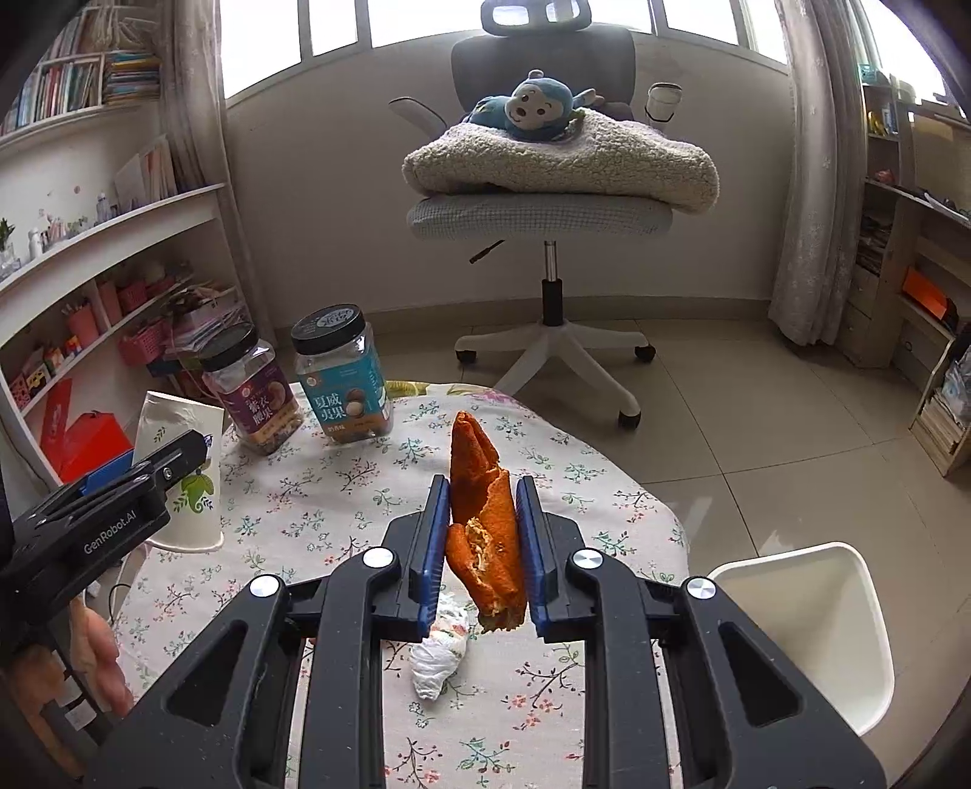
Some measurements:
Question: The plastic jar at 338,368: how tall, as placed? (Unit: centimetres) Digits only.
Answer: 15.4

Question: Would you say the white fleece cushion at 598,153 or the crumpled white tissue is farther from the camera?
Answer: white fleece cushion

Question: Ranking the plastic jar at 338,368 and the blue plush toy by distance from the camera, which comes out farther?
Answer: blue plush toy

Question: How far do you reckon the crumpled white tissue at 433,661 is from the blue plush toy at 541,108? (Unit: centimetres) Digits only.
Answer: 73.8

